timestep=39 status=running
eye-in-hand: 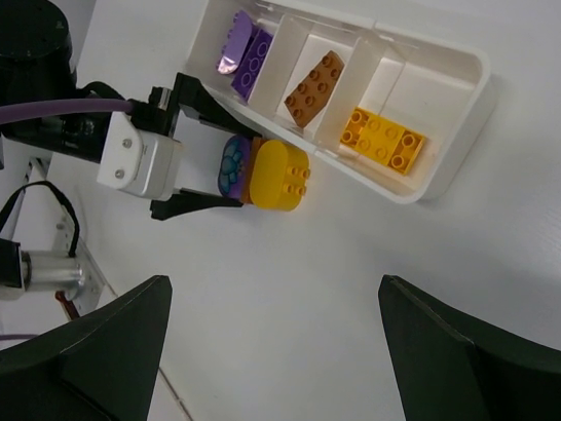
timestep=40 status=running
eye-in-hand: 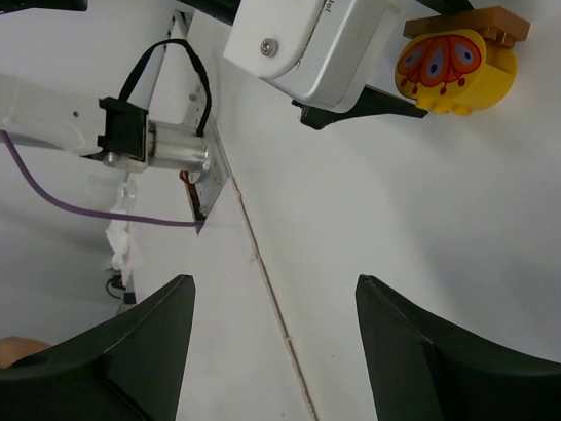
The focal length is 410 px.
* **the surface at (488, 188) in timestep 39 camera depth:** 0.272 m
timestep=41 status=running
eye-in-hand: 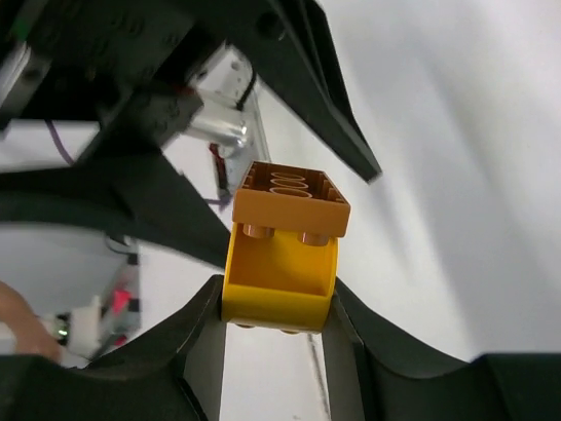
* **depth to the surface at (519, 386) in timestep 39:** 0.064 m
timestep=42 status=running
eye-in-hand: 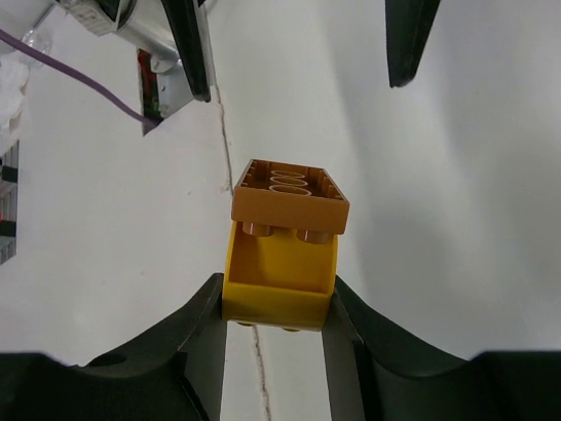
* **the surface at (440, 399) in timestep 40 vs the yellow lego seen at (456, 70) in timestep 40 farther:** the yellow lego seen at (456, 70) in timestep 40
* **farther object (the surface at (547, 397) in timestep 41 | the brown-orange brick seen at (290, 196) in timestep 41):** the brown-orange brick seen at (290, 196) in timestep 41
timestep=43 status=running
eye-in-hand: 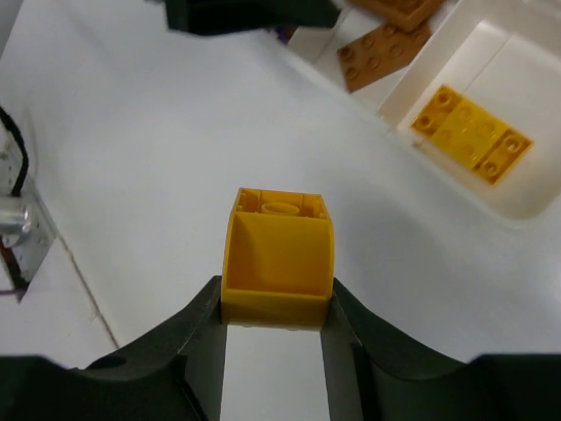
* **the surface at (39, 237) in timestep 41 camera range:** 1.316 m
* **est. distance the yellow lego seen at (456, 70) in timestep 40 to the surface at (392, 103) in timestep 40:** 0.038 m
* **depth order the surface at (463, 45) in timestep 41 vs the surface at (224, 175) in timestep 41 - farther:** the surface at (224, 175) in timestep 41
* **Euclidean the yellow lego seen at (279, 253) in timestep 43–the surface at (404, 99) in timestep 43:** 0.179 m
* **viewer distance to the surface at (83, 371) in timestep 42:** 0.040 m
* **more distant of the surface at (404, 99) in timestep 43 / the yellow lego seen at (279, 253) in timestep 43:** the surface at (404, 99) in timestep 43
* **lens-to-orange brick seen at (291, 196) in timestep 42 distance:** 0.107 m
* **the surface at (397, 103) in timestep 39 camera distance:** 0.320 m
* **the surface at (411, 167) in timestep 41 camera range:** 0.320 m
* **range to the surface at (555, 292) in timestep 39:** 0.241 m
